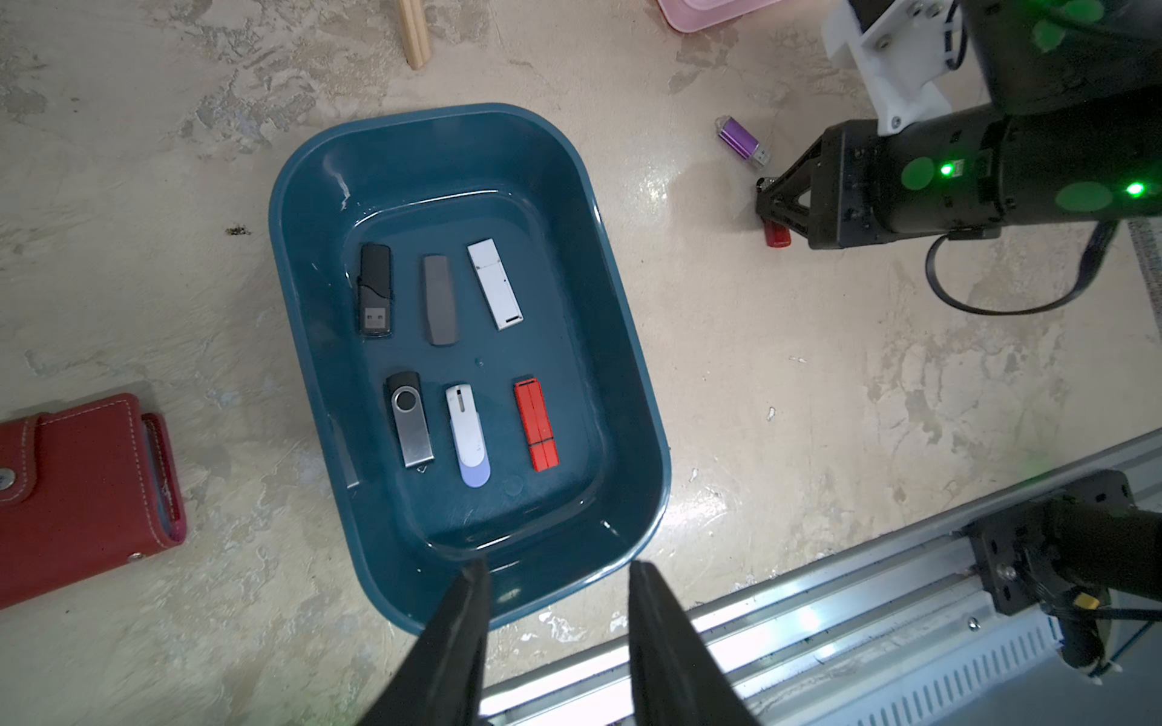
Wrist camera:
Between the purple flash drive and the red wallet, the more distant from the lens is the purple flash drive.
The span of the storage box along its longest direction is 24.2 cm.
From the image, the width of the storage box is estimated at 16.3 cm.
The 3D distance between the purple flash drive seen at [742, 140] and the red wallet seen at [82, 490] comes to 46.4 cm.
